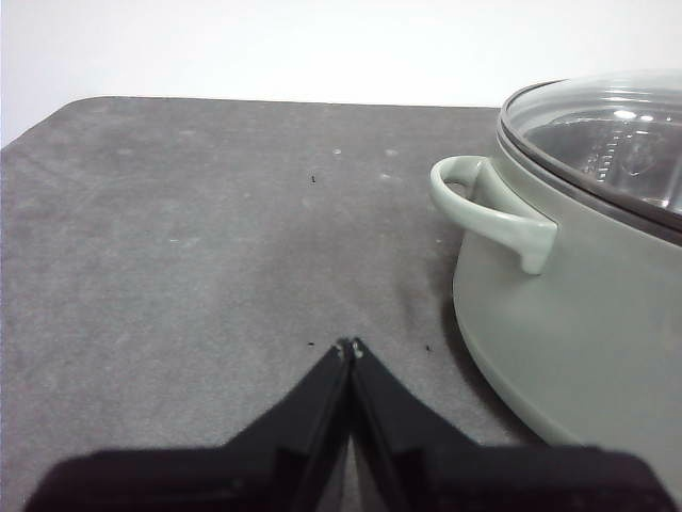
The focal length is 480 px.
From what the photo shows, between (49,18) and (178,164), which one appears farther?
(49,18)

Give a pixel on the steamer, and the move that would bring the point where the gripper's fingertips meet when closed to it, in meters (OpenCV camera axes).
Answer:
[575,319], offset (0.092, -0.002, 0.064)

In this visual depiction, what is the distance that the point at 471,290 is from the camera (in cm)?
26.0

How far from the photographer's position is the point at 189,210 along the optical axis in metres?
0.441

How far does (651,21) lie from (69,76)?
2.806 feet

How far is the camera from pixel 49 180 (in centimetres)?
47.7

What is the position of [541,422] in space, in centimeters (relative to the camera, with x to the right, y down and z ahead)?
(9.0, 7.8, 22.7)

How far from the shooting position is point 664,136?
31.3 cm

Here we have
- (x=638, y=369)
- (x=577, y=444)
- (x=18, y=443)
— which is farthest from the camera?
(x=18, y=443)

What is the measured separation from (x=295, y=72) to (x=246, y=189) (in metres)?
0.318

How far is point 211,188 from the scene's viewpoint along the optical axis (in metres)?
0.481

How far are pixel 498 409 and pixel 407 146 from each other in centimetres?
39.8

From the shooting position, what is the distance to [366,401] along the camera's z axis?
0.309 feet

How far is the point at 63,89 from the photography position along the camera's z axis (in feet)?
2.340

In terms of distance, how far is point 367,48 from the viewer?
71.1 centimetres

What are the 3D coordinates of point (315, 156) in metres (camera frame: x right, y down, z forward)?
(-0.039, -0.117, 0.565)

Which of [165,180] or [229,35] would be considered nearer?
[165,180]

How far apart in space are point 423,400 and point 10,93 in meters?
0.765
